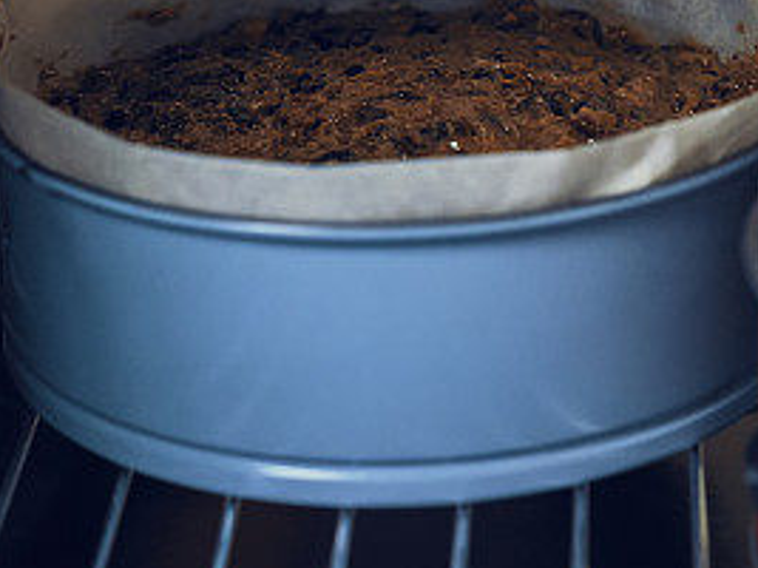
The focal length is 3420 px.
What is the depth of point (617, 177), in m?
0.906
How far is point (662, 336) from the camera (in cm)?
92.5
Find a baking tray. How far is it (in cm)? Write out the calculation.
Pixel: (381, 336)
Edges: (7, 328), (756, 336)
Size in pixels = sqrt((756 - 7)^2 + (336 - 328)^2) = 749 px
Physical size ≈ 20.1 cm
Depth = focal length * physical size / size in pixels = 3420 * 20.1 / 749 = 91.8 cm
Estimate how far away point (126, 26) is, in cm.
105.8
